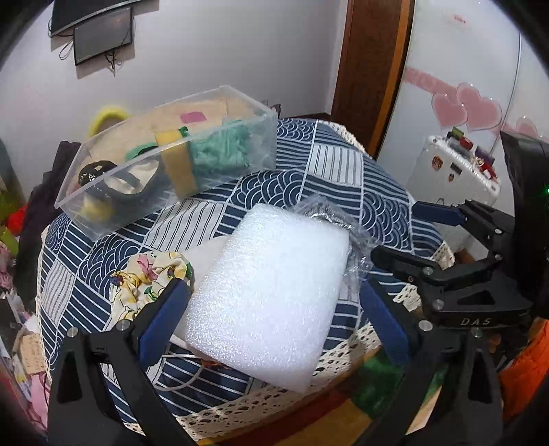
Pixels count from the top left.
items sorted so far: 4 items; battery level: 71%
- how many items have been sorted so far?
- 4 items have been sorted so far.
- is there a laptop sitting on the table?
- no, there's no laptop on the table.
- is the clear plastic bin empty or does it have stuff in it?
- it has several things in it.
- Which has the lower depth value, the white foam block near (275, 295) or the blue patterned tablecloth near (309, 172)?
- the white foam block
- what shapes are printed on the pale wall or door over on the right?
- pink hearts
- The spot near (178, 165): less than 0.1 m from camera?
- no
